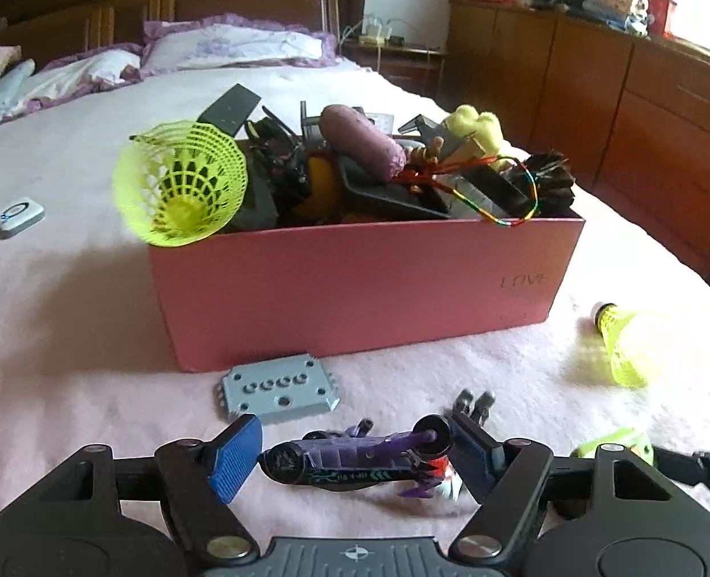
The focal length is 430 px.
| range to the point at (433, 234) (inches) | 9 |
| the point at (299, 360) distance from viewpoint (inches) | 10 |
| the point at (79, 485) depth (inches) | 3 |
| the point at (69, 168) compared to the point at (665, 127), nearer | point at (69, 168) |
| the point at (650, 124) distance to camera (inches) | 40 |
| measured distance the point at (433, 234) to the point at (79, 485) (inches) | 8 |
